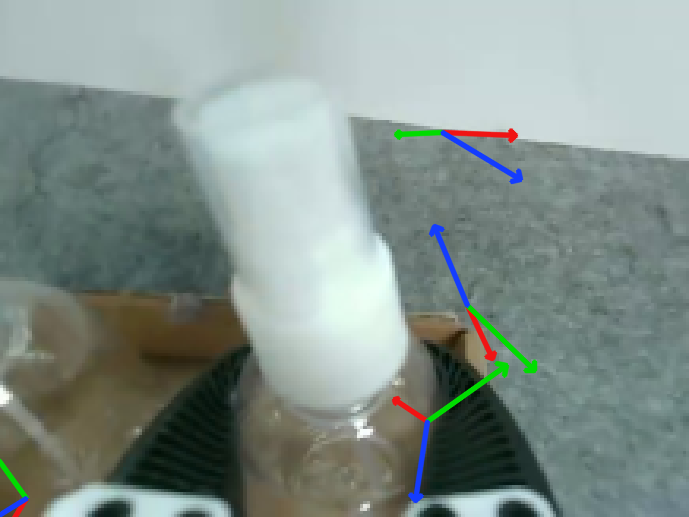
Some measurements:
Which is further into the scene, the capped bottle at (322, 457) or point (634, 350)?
point (634, 350)
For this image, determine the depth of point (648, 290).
20.2 cm
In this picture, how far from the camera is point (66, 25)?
24.4 cm
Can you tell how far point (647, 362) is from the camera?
18.6 cm
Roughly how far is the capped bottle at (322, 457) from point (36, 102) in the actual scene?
27.4 cm
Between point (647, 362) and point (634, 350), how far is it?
0.6 cm
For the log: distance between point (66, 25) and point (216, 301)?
18.7 cm
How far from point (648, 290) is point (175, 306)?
18.6 cm
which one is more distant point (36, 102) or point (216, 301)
point (36, 102)
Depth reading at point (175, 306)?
15.9 cm
